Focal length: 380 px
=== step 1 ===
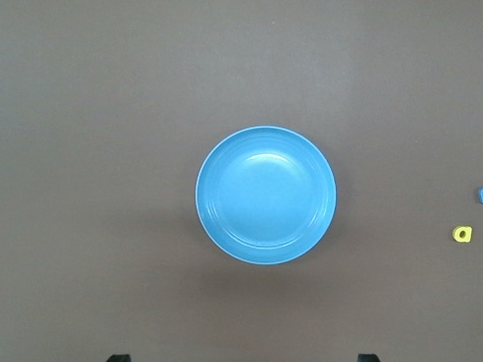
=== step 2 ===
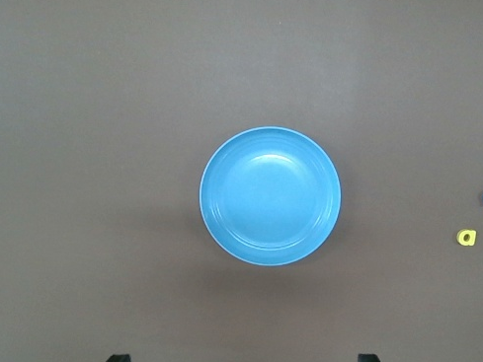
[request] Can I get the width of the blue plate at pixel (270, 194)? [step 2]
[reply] About 7.8 in, judging by the image.
